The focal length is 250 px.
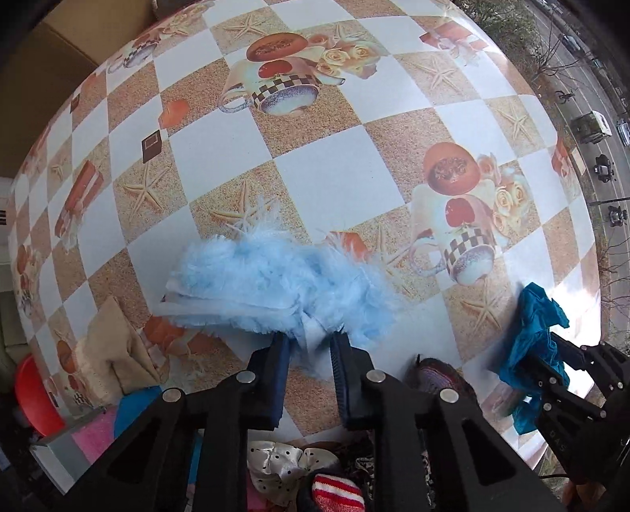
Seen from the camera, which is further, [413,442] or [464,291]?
[464,291]

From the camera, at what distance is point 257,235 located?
15.0 cm

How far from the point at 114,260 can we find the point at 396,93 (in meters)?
0.26

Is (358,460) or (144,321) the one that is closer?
(358,460)

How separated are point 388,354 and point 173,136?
0.23m

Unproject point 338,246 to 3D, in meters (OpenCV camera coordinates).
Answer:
(0.014, -0.006, 0.150)

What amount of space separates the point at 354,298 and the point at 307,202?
66 mm

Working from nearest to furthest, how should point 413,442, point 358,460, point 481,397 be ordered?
point 413,442, point 358,460, point 481,397

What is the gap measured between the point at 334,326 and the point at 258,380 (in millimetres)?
52

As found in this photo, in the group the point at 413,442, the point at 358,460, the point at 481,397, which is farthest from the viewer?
the point at 481,397

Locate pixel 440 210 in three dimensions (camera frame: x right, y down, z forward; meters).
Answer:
(0.086, -0.032, 0.150)

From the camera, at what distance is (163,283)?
0.15 meters

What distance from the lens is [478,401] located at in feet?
0.49

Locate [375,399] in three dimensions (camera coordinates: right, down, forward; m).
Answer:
(0.020, 0.047, 0.068)

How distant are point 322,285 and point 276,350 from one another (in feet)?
0.13

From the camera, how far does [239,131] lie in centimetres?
15.1

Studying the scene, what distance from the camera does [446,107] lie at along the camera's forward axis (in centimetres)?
15.1

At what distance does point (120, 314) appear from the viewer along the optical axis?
0.14 metres

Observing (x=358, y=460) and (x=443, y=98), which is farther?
(x=443, y=98)

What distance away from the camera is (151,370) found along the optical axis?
14.9 centimetres

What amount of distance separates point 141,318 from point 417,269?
0.675 ft

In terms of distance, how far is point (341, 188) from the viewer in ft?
0.49

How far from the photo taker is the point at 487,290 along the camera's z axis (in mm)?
150
